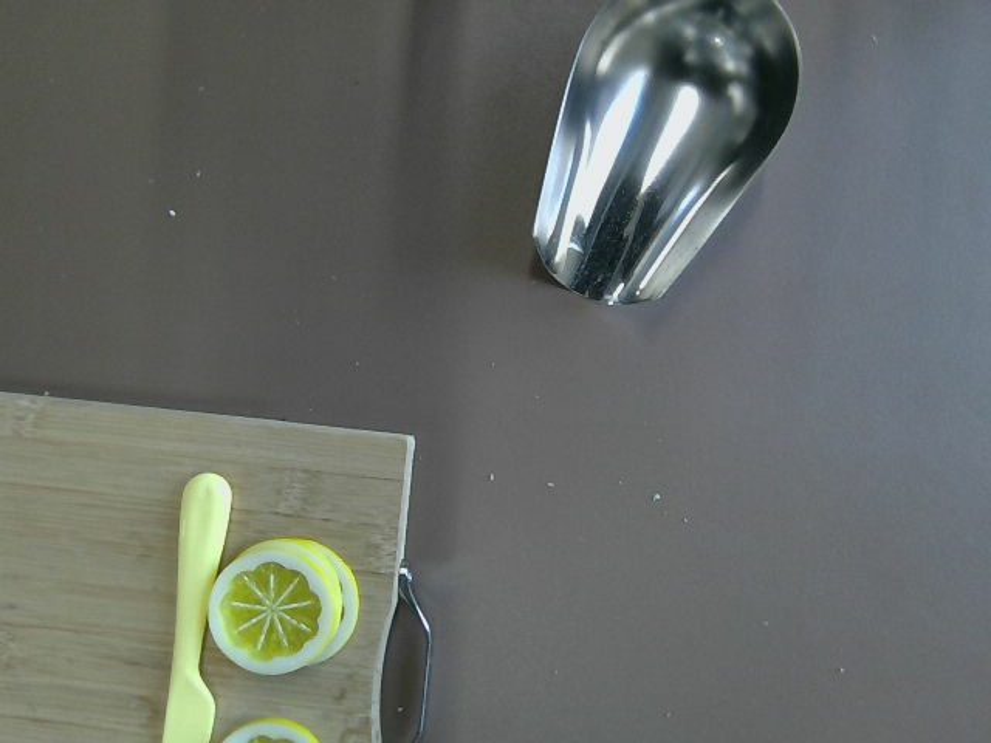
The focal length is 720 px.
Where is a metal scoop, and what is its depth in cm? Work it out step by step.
Pixel: (683, 85)
Opposite edges: (559, 117), (758, 170)
Size in the image = sqrt((758 - 559)^2 + (170 - 117)^2) = 206 px
True size ≈ 9.2 cm
Distance = focal length * true size / size in the image = 720 * 9.2 / 206 = 32.2 cm
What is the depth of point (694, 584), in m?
0.349
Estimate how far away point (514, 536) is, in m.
0.352
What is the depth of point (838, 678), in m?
0.347
